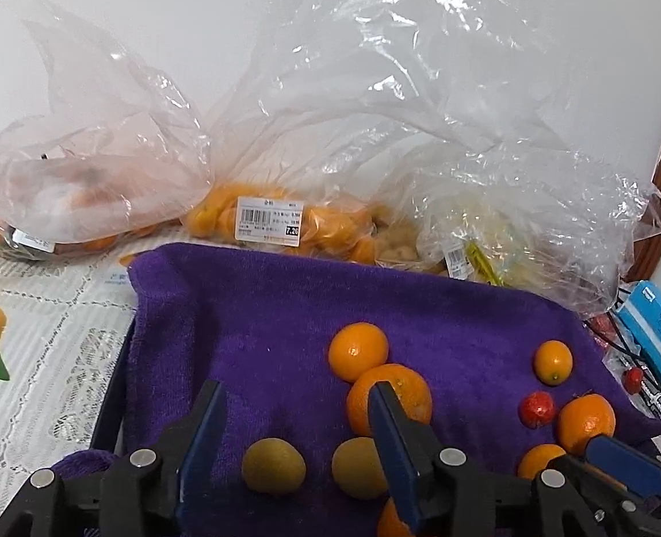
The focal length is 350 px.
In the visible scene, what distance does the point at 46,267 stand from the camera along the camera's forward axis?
20.5 cm

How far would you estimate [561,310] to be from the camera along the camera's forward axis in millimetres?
269

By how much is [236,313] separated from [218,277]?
0.081 feet

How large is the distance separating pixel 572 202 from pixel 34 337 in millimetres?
363

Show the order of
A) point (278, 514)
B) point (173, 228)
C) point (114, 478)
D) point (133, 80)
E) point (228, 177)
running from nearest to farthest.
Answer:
point (114, 478)
point (278, 514)
point (133, 80)
point (228, 177)
point (173, 228)

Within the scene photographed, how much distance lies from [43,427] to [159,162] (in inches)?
6.12

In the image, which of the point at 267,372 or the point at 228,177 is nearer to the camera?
the point at 267,372

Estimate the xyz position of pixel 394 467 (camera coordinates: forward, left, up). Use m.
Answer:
(0.080, -0.018, -0.051)

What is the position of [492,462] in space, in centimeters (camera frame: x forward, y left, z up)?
(16.1, -9.4, -10.5)

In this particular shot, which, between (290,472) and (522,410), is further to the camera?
(522,410)

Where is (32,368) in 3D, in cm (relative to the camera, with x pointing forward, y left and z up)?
(13.8, 16.4, -5.2)

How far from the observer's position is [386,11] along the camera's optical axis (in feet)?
0.40

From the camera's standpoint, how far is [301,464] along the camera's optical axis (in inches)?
5.03

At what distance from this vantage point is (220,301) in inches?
8.21

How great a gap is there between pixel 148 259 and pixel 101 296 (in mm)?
54

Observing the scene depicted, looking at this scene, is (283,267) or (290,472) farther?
(283,267)

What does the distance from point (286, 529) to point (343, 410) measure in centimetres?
7.2

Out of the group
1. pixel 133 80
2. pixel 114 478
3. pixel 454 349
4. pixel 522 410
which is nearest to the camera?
pixel 114 478

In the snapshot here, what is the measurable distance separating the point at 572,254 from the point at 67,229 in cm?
39.9

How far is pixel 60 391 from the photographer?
5.30 inches

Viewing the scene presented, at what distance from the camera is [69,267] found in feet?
0.70

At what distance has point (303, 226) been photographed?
282mm

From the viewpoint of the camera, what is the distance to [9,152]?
0.550ft
